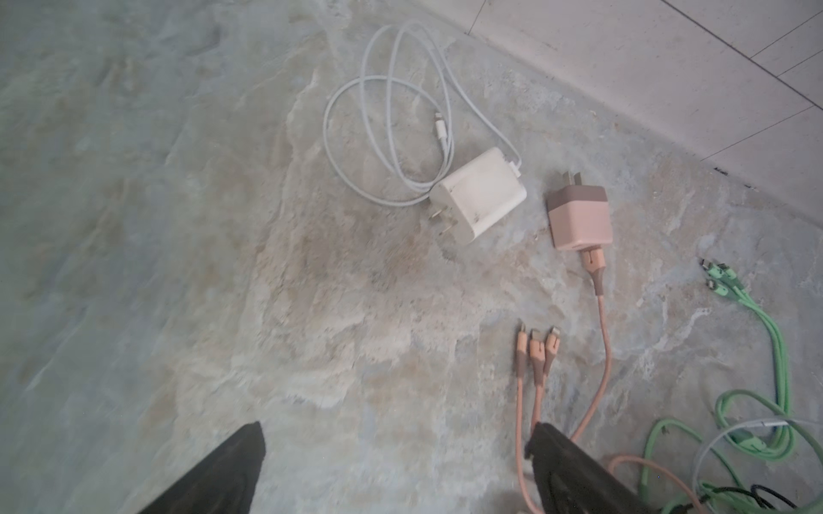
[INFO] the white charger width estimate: 46 millimetres.
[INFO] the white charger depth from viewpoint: 205 millimetres.
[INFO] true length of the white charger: 65 millimetres.
